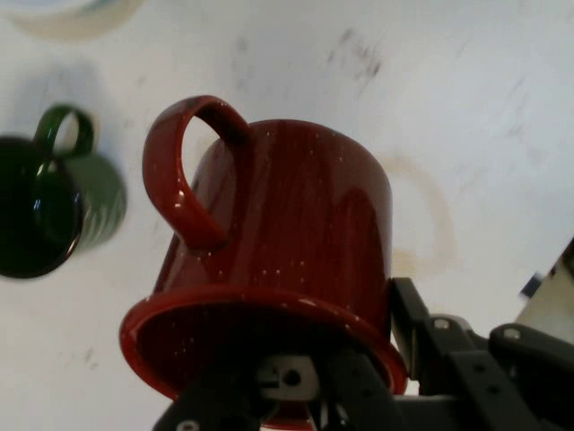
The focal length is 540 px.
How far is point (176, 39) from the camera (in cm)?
38.1
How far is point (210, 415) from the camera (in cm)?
10.7
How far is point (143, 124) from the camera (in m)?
0.394
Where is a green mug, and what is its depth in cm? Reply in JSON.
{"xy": [49, 206], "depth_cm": 40.7}
